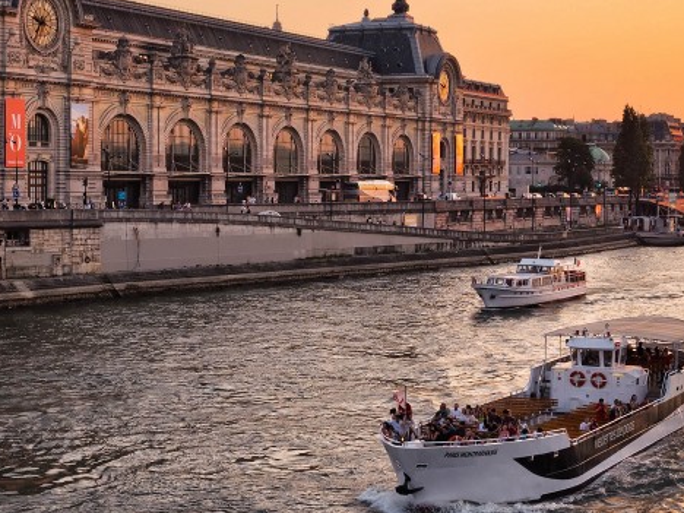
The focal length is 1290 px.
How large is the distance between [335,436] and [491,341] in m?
23.3

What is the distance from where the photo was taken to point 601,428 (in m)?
34.5

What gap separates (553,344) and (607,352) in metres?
20.8

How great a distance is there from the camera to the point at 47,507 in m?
31.8

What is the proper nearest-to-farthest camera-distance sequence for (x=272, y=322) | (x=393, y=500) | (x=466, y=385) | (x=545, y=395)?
1. (x=393, y=500)
2. (x=545, y=395)
3. (x=466, y=385)
4. (x=272, y=322)

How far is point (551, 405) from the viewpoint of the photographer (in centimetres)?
3753

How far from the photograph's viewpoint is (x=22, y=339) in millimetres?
57449

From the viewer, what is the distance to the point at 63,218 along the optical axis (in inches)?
2974

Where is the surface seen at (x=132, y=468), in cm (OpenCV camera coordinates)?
(-572, 578, 3557)

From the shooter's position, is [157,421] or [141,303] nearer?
[157,421]

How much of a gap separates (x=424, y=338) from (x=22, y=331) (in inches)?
736

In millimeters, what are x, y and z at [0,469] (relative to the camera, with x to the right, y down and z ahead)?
(-9140, 5716, 34976)

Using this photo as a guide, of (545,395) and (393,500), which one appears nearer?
(393,500)

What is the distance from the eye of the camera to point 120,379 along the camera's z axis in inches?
1895

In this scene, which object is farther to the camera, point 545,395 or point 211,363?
point 211,363

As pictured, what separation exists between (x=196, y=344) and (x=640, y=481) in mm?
26466

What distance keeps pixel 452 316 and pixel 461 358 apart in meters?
15.9

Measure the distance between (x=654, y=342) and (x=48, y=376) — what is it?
71.9 ft

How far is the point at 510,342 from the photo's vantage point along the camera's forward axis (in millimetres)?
60626

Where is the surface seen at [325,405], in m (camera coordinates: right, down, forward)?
(-0.56, 5.03, 43.77)

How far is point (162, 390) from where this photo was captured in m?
46.1

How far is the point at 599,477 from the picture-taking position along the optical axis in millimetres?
35013

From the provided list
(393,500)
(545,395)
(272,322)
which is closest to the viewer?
(393,500)
